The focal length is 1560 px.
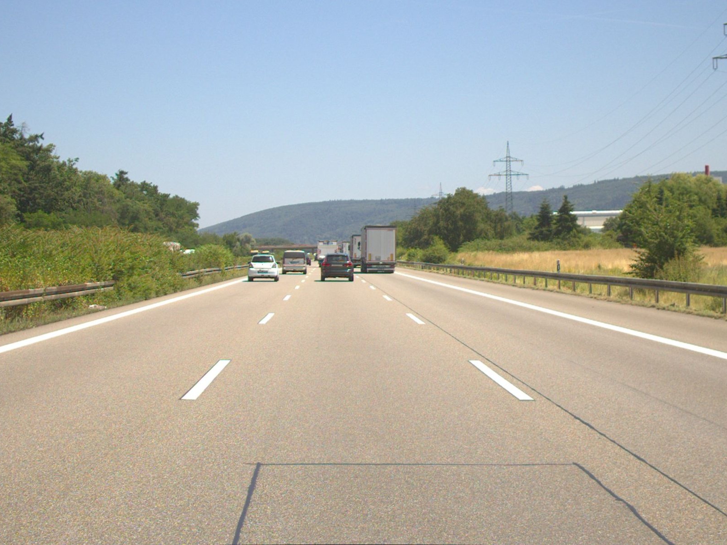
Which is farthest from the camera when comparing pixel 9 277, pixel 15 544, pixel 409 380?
pixel 9 277

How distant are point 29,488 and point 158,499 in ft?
3.28

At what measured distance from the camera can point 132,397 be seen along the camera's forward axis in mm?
16359

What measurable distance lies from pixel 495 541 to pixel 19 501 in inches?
122

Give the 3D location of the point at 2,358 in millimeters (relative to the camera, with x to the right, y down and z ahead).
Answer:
(-5098, 1204, 21901)

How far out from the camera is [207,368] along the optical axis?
20575 mm

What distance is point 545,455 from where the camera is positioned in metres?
11.9

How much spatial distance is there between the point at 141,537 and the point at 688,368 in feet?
45.1

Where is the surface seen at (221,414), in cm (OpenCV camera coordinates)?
(-134, 133, 1469)

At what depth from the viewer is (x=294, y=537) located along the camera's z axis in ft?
27.3

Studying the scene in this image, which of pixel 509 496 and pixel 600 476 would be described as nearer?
pixel 509 496

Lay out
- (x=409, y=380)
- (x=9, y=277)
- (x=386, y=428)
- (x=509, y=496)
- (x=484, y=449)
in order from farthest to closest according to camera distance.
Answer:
1. (x=9, y=277)
2. (x=409, y=380)
3. (x=386, y=428)
4. (x=484, y=449)
5. (x=509, y=496)

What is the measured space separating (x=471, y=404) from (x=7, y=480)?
6.39 metres

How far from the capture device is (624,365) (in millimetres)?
21018

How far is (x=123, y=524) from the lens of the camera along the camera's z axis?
8.71 meters

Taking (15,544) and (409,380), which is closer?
(15,544)

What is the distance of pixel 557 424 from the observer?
14.0 meters

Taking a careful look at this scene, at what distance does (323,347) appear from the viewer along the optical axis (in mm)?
25222

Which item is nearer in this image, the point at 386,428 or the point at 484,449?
the point at 484,449

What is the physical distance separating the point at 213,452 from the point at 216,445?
298 mm

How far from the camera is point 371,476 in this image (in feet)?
35.0

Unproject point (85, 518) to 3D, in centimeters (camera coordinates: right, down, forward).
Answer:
(-159, 140, 890)

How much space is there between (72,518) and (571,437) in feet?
18.1
